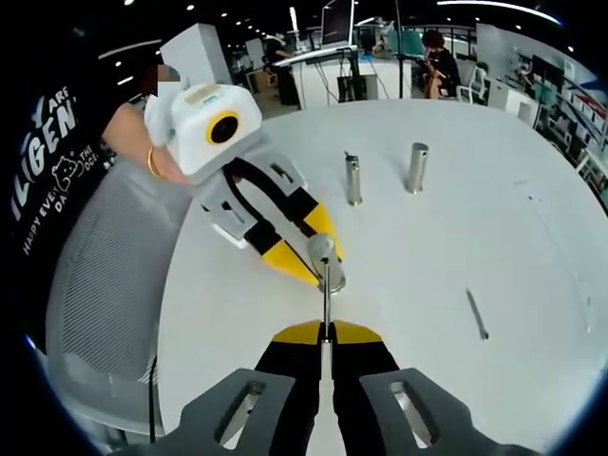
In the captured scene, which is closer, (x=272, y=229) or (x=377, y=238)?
(x=272, y=229)

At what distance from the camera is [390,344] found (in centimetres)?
13.9

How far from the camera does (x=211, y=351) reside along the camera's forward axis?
0.153 m

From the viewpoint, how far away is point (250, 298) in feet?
0.610

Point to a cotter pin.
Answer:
(326, 297)

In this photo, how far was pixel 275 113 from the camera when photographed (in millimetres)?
2654

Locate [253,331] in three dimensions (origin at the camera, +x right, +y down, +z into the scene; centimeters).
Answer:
(-6.0, 9.3, 16.4)

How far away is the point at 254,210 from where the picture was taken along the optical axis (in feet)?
0.515

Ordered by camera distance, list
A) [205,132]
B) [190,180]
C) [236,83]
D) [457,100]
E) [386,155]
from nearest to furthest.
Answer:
[205,132] < [190,180] < [386,155] < [457,100] < [236,83]

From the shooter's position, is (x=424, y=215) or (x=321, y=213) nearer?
(x=321, y=213)

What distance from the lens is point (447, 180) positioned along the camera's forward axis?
24.1cm

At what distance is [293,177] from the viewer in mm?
164

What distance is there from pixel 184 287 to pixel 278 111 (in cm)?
317.5

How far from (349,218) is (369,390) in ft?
0.637

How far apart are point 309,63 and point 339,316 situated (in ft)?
2.596

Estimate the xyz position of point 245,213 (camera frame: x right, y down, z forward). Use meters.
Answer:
(-0.056, -0.014, 0.149)

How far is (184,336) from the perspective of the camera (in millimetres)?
164

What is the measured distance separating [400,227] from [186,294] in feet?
0.862
